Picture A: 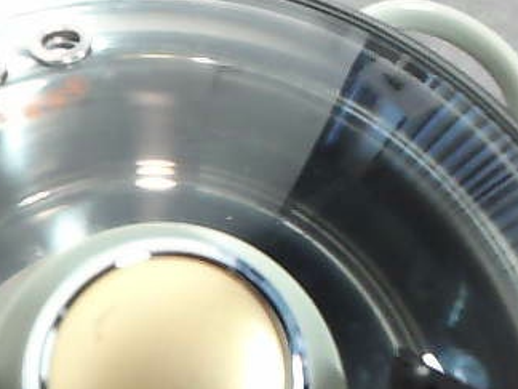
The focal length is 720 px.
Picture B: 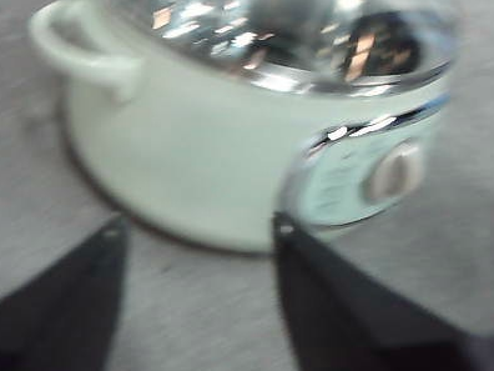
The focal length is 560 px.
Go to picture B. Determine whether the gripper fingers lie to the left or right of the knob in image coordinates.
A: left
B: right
A: left
